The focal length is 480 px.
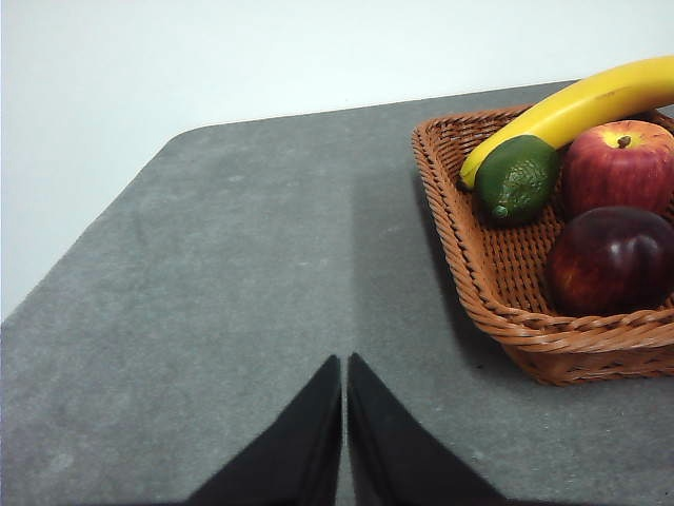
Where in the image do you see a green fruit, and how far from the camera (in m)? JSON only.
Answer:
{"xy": [516, 177], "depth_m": 0.331}

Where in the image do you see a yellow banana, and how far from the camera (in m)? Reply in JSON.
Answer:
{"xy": [574, 111], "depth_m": 0.377}

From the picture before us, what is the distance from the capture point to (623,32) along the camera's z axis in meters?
0.634

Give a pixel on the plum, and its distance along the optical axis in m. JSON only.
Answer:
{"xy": [611, 260], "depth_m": 0.240}

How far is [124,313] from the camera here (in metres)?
0.349

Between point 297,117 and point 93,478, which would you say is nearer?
point 93,478

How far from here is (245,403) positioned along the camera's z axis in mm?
266

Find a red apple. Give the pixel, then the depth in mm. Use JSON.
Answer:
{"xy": [618, 168], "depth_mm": 298}

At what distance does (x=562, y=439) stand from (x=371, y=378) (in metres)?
0.164

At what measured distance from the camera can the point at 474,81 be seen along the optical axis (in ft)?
2.200

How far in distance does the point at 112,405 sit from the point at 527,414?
0.228 metres

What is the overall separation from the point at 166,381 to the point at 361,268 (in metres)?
0.154

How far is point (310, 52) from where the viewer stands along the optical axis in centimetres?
65.1

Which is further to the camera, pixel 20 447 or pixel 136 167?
pixel 136 167

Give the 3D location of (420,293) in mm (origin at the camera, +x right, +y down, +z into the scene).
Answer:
(52, 27, 327)

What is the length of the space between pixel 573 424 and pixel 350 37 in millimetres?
561

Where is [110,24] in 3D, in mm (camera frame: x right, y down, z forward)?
(-315, -307, 643)

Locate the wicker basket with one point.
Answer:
(495, 286)

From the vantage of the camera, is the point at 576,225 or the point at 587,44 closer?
the point at 576,225

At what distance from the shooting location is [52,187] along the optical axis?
2.513ft

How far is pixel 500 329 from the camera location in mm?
210

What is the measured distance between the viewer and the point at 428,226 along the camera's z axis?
39.8 cm
